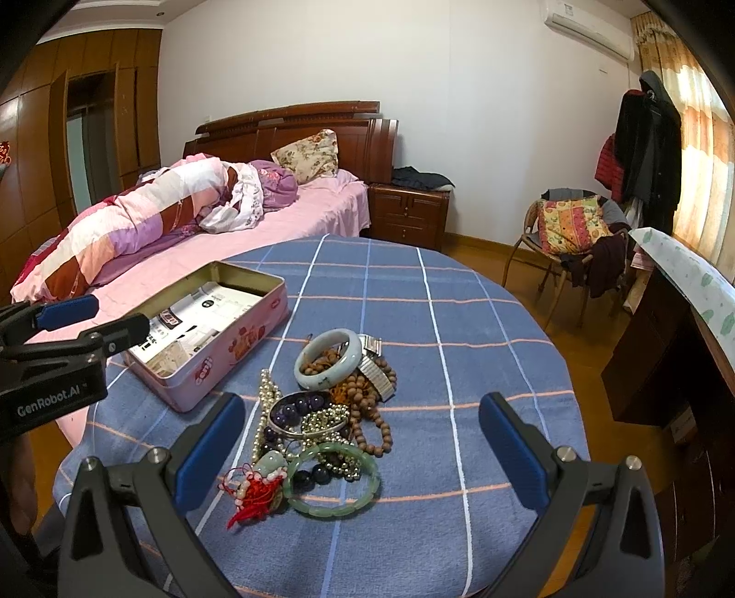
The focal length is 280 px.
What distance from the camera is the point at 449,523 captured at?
0.149 meters

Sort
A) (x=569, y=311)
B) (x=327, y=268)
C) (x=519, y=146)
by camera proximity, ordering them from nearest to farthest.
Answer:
(x=327, y=268), (x=569, y=311), (x=519, y=146)

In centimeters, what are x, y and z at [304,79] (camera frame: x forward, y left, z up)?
(162.2, 42.2, 185.1)

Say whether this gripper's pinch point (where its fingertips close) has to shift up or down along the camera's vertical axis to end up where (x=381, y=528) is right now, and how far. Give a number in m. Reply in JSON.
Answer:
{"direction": "down", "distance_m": 0.110}

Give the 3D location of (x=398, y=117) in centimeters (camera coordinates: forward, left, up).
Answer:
(168.1, -29.1, 143.7)

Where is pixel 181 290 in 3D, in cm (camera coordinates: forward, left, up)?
(33.8, 24.8, 3.4)

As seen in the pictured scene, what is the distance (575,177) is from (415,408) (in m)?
2.336

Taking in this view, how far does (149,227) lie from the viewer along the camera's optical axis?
0.794 metres

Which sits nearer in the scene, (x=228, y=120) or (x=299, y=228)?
(x=299, y=228)

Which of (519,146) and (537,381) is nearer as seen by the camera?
(537,381)

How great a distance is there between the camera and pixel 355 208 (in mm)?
1530

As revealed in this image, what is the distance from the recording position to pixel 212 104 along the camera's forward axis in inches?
72.86

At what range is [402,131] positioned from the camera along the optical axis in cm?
173.4

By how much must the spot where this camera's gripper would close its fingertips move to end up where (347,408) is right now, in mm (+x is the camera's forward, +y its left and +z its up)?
(102, 10, -43)

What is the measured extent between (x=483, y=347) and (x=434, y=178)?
5.914ft

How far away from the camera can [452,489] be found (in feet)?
0.571

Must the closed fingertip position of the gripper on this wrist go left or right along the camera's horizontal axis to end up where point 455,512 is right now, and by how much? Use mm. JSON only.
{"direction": "right", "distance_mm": 69}

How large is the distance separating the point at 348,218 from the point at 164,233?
36.71 inches

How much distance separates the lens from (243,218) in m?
1.031

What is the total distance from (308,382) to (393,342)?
118 millimetres

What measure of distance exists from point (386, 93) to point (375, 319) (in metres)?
2.042

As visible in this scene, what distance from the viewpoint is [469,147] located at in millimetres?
1672

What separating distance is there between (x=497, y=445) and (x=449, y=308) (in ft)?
0.985

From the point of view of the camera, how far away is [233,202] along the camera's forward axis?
105.8cm

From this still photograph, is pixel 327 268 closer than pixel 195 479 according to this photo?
No

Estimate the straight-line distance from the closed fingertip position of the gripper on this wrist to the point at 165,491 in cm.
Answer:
9.6

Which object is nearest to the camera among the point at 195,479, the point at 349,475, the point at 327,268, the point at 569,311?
the point at 195,479
